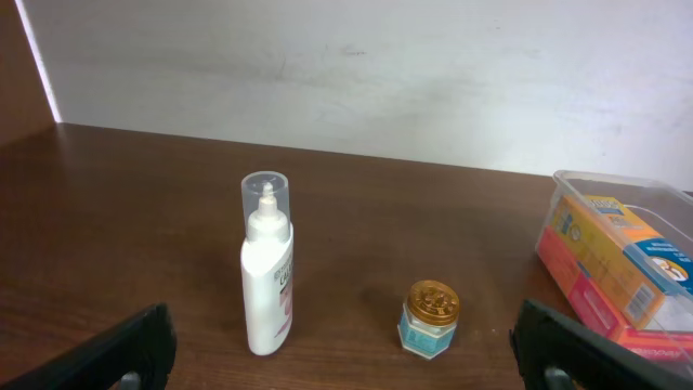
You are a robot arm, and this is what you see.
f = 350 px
Q1. The container at column 267, row 244 won't move. To reach it, does the small jar go up or down in the image?
A. up B. down
A1. A

Q2. Direction check: does moving the small jar to the container at column 267, row 244 mean going left or right in the image?
A. left B. right
A2. A

Q3. Is the small jar too wide to fit between gripper fingers that open to 2 cm?
A. No B. Yes
A3. B

Q4. In the robot's view, is the container at column 267, row 244 narrower than 1.5 cm?
A. Yes B. No
A4. B

